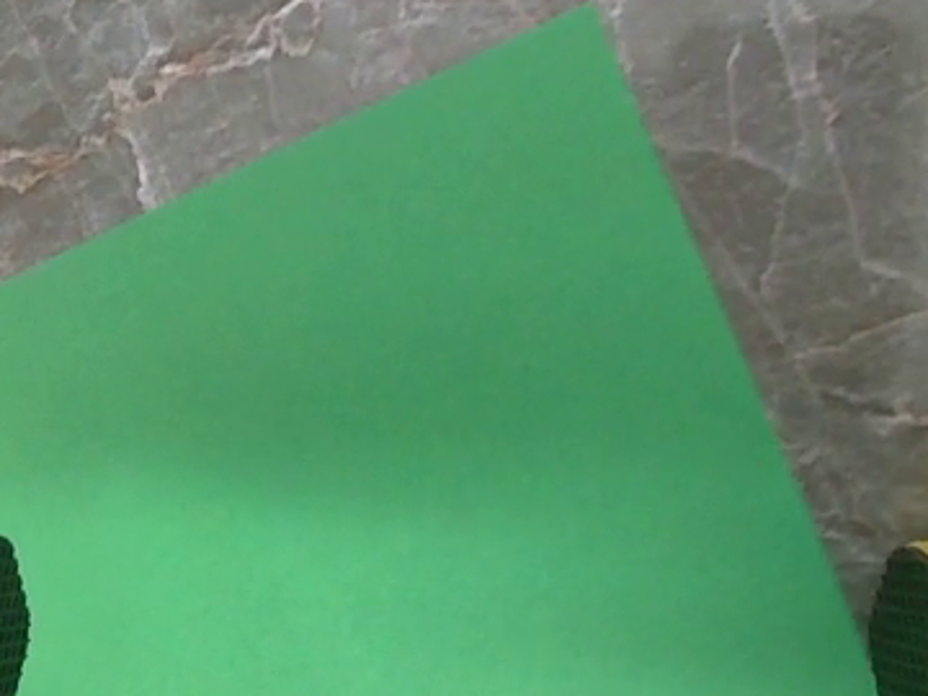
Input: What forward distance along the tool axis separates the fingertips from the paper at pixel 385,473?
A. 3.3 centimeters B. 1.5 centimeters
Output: B
